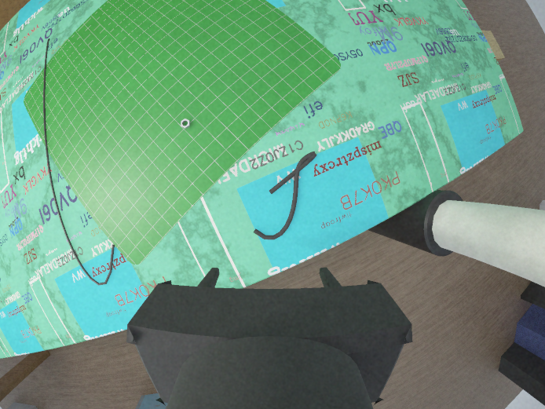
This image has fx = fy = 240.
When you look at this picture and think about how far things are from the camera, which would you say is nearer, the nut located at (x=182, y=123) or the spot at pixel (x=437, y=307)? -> Should be the nut located at (x=182, y=123).
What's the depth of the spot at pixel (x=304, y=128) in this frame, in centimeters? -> About 26.3 cm.
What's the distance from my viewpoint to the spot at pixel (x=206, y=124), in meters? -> Somewhere near 0.254 m.
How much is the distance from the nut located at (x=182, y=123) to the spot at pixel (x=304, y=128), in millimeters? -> About 136 mm.
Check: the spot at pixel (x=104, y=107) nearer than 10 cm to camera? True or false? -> False
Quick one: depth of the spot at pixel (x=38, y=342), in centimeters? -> Depth: 24.7 cm.
